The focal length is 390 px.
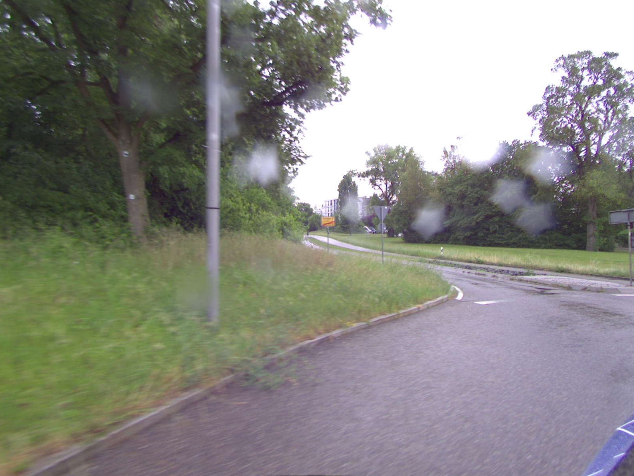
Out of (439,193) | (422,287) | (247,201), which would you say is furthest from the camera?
(439,193)

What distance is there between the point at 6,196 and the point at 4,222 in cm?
174

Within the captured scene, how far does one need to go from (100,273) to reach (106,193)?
11690 millimetres

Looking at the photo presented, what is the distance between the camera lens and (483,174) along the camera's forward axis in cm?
5498

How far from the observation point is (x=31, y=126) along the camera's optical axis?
15883 millimetres

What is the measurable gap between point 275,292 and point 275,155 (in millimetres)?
6525

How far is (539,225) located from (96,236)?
177 feet

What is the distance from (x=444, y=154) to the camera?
6272 cm

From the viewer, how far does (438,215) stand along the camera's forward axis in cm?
6424

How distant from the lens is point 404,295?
310 inches

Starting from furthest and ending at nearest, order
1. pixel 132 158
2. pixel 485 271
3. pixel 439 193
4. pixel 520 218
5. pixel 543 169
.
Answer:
pixel 439 193 > pixel 520 218 > pixel 543 169 > pixel 485 271 > pixel 132 158

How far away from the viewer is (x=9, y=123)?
55.3ft

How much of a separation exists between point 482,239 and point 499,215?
12.3ft

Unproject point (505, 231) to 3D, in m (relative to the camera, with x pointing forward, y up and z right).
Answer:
(51.73, 0.86, 24.73)

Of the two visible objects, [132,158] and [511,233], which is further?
[511,233]

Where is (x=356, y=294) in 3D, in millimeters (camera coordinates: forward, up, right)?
(7486, -1027, 759)

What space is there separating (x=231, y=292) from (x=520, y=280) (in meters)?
14.3

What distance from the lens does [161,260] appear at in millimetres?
6527

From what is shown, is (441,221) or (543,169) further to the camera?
(441,221)

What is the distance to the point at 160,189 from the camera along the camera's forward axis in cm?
1991

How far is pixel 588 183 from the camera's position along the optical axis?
141 ft

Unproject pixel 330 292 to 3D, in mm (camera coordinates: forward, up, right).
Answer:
(7136, -958, 240)
